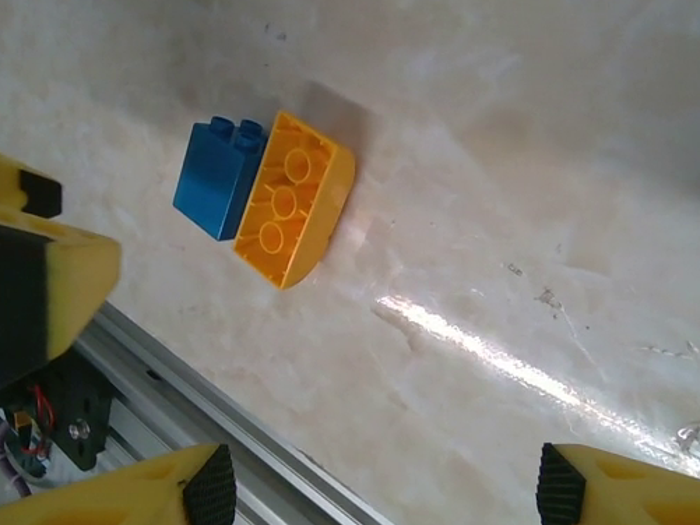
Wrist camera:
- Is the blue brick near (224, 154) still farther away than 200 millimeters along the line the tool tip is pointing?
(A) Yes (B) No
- B
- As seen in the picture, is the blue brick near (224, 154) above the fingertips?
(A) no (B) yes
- B
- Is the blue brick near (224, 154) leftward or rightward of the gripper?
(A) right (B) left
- B
